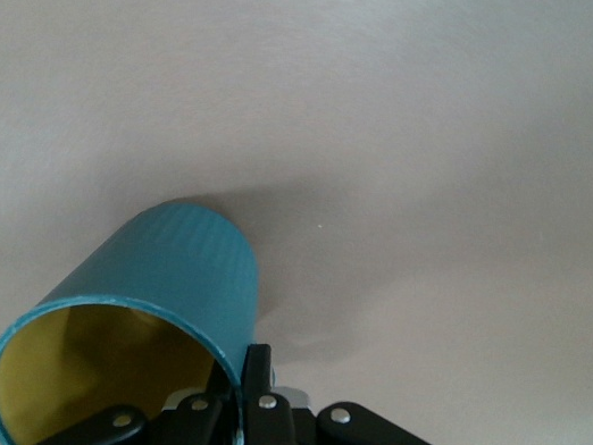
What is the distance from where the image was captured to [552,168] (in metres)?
0.22

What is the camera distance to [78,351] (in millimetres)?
183

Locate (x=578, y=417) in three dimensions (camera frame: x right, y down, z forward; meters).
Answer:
(0.160, 0.111, 0.261)

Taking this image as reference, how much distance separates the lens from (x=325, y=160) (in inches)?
8.27

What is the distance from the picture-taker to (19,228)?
213 mm

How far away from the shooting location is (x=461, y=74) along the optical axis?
20.1 centimetres

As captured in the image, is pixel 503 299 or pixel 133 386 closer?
pixel 133 386

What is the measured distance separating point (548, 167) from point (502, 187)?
0.076 feet

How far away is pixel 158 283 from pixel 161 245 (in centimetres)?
2.7

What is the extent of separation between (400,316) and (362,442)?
141mm

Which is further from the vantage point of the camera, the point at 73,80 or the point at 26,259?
the point at 26,259

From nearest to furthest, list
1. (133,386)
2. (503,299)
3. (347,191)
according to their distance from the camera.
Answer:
(133,386), (347,191), (503,299)

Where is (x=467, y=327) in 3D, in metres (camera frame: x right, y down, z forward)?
(0.091, 0.056, 0.240)

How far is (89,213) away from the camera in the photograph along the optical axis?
0.21 meters

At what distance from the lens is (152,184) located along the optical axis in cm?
20.9

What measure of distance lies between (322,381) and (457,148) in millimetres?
143

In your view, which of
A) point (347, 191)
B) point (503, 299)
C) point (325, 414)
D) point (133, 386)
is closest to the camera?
point (325, 414)

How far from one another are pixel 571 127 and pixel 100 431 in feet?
0.75

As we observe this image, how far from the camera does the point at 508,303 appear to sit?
9.33 inches

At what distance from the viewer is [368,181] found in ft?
0.70

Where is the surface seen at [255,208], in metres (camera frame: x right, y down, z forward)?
(-0.020, -0.007, 0.215)

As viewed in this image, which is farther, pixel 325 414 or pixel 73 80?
pixel 73 80

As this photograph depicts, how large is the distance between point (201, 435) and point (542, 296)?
20.2cm
